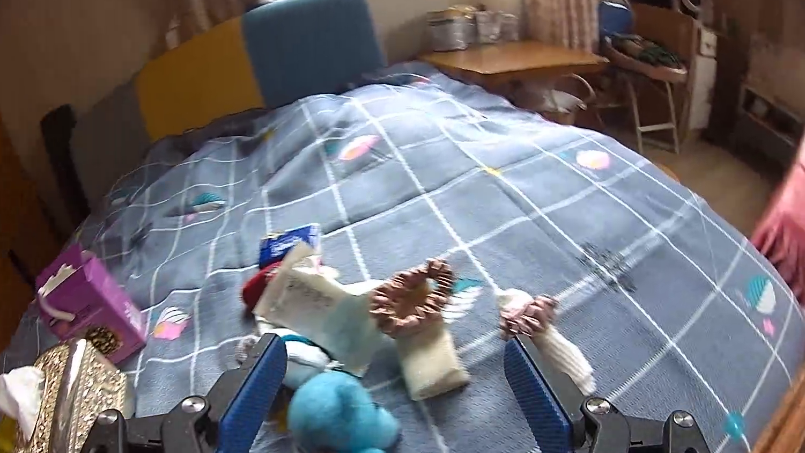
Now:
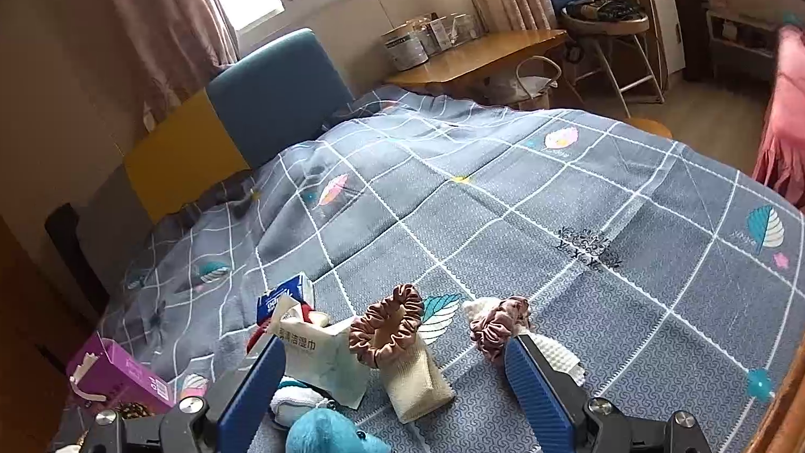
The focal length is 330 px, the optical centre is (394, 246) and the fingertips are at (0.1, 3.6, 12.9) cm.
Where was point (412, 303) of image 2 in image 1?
[445, 279]
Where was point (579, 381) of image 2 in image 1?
[591, 389]
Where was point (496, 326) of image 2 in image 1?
[531, 319]
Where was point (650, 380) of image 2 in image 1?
[648, 400]
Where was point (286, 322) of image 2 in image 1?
[301, 271]
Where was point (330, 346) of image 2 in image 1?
[348, 306]
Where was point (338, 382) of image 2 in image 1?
[347, 346]
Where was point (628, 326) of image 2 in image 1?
[635, 347]
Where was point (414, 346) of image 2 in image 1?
[438, 323]
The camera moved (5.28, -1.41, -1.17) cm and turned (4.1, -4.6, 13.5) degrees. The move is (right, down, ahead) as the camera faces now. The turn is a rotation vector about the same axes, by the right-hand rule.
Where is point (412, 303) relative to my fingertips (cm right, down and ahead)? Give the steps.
Match in image 1: (445, 279)
Lens distortion: small
Corrected for the turn = (445, 279) rotated by (-4.1, 4.6, -13.5) degrees = (482, 287)
Disparity in x = 482 - 412 = 70 px
Pixels from centre = 482 - 394 = 88 px
Depth = (focal length × move right - pixels from centre × move ahead) / disparity = (330 × 5.28 - 88 × (-1.17)) / 70 = (1742.4 - (-102.96)) / 70 = 1845.36 / 70 = 26.4 cm
Right of the camera = (x - centre x) × depth / focal length = (412 - 394) × 26.4 / 330 = 1.4 cm
Down from the camera = (y - centre y) × depth / focal length = (303 - 246) × 26.4 / 330 = 4.6 cm
From the fingertips = (right, down, depth) - fingertips = (1.4, 4.6, 26.4) - (0.1, 3.6, 12.9) = (1.3, 1.0, 13.5) cm
Between the fingers? no
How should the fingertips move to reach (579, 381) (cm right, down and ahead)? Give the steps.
Match in image 1: (591, 389)
Lens distortion: too large to triangulate
Estimated depth ≈ 18.5 cm
Right of the camera ≈ 12.6 cm
Down from the camera ≈ 9.2 cm
From the fingertips = (right, down, depth) - fingertips = (12.6, 9.2, 18.5) - (0.1, 3.6, 12.9) = (12.5, 5.6, 5.6) cm
Between the fingers? no
